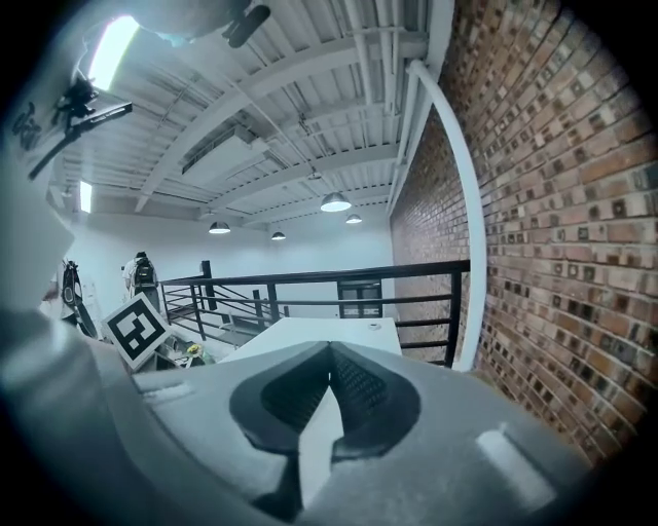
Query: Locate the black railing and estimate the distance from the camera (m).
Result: (309, 276), 1.13 m
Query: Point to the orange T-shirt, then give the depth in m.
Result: Not in the image.
